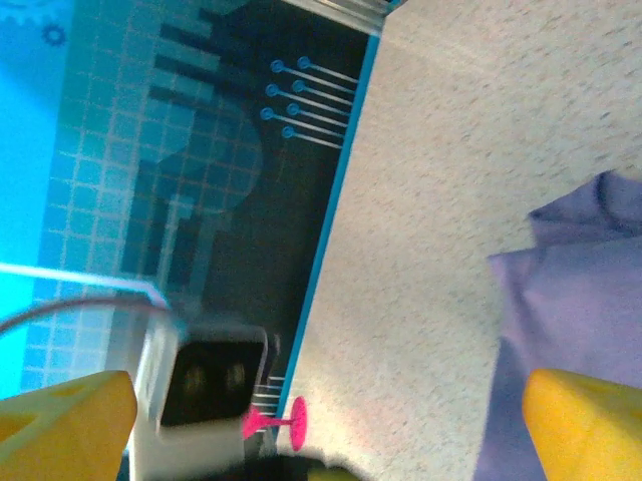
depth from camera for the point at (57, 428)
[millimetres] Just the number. 68
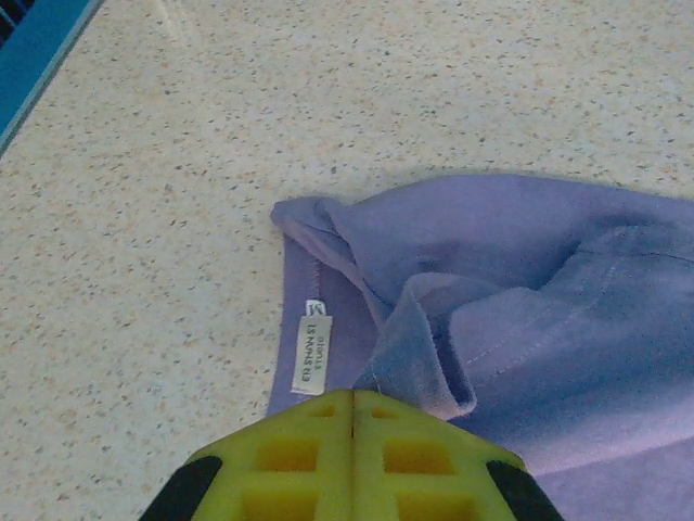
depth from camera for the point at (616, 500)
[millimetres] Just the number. 167
